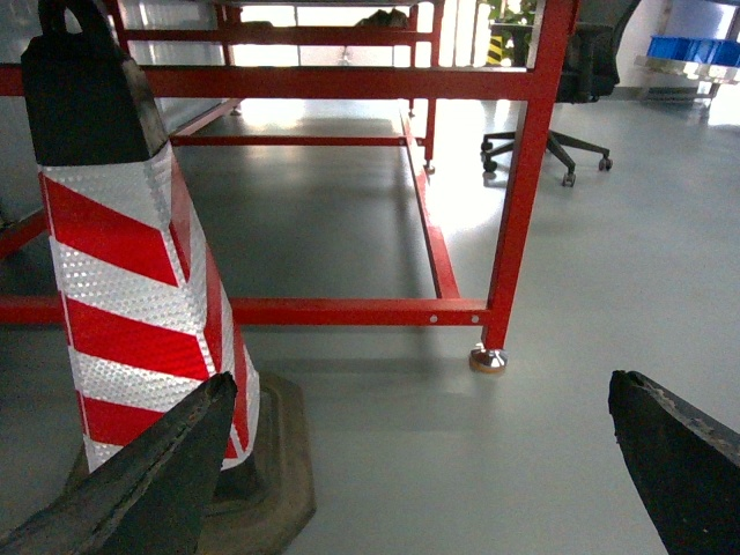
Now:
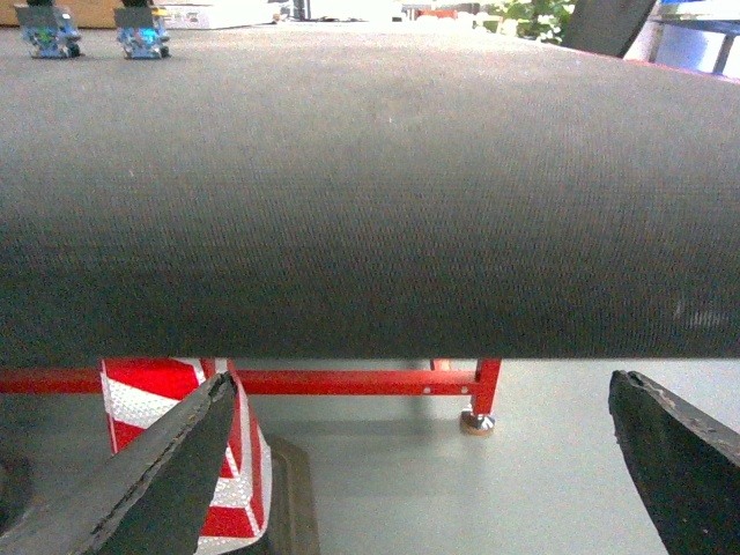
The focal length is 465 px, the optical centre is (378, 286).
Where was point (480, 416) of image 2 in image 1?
[491, 353]
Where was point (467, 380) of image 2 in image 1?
[478, 308]
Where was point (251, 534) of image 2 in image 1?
[234, 455]
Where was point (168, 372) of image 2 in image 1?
[132, 239]
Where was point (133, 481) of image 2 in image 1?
on the gripper
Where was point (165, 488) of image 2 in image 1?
on the gripper
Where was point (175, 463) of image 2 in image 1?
on the gripper
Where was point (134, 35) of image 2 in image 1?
out of view
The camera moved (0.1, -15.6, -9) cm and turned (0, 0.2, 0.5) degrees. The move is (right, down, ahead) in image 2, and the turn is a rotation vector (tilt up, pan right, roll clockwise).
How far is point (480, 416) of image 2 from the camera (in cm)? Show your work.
Match in image 1: (491, 353)
Lens distortion: small
With the camera's turn undone = (491, 353) rotated by (0, -0.2, -0.5) degrees = (490, 352)
Disparity in y = 352 - 416 = -64 px
Pixels from centre = 352 - 286 = 66 px
Depth = (focal length · move down - pixels from centre · move ahead) / disparity = (465 · (-15.6) - 66 · (-9)) / (-64) = (-7254 - (-594)) / (-64) = -6660 / (-64) = 104.1 cm
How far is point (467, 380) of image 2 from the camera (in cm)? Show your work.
Match in image 1: (478, 308)
Lens distortion: small
With the camera's turn undone = (478, 308) rotated by (0, -0.2, -0.5) degrees = (476, 307)
Disparity in y = 307 - 380 = -73 px
Pixels from centre = 307 - 286 = 21 px
Depth = (focal length · move down - pixels from centre · move ahead) / disparity = (465 · (-15.6) - 21 · (-9)) / (-73) = (-7254 - (-189)) / (-73) = -7065 / (-73) = 96.8 cm
